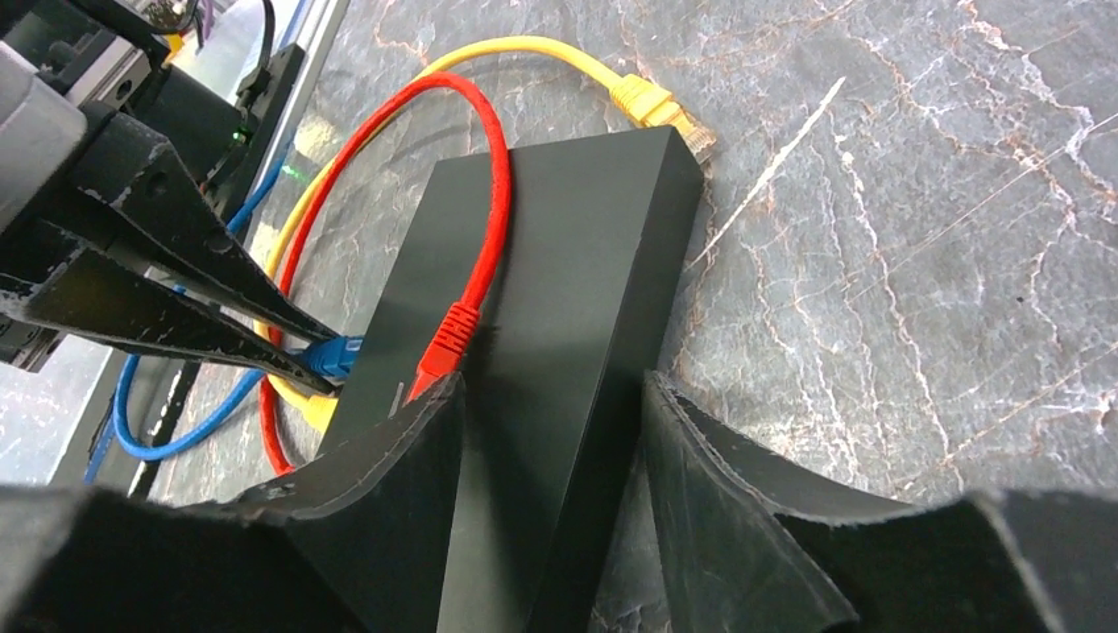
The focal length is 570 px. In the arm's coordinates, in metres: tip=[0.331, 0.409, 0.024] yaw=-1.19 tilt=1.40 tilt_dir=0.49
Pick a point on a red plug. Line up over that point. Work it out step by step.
Red plug: pixel (444, 352)
Spot straight below the gripper: (551, 384)
Offset right in the image ≈ -0.025 m
Offset up in the image ≈ 0.009 m
Image right, in the arm's axes = (cos(yaw), sin(yaw)) = (cos(-1.19), sin(-1.19)) = (0.372, -0.928)
Image up, in the arm's axes = (-sin(yaw), cos(yaw)) = (0.928, 0.372)
Move = offset right × image right + offset up × image up = -0.025 × (0.372, -0.928) + 0.009 × (0.928, 0.372) = (-0.001, 0.027) m
Target = tip + move = (0.331, 0.409) + (-0.001, 0.027) = (0.330, 0.436) m
Distance to move = √((-0.001)² + 0.027²) = 0.027 m
Lined up before the move (within 0.02 m)? 0.027 ≥ 0.02, so no
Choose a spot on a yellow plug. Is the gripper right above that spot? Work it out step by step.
Yellow plug: pixel (646, 102)
Spot straight below the gripper: (551, 384)
Offset right in the image ≈ 0.032 m
Offset up in the image ≈ 0.091 m
Image right, in the arm's axes = (cos(yaw), sin(yaw)) = (cos(-1.19), sin(-1.19)) = (0.372, -0.928)
Image up, in the arm's axes = (-sin(yaw), cos(yaw)) = (0.928, 0.372)
Move = offset right × image right + offset up × image up = 0.032 × (0.372, -0.928) + 0.091 × (0.928, 0.372) = (0.096, 0.004) m
Target = tip + move = (0.331, 0.409) + (0.096, 0.004) = (0.427, 0.413) m
Distance to move = √(0.096² + 0.004²) = 0.096 m
Lined up (within 0.02 m)? 0.096 ≥ 0.02, so no
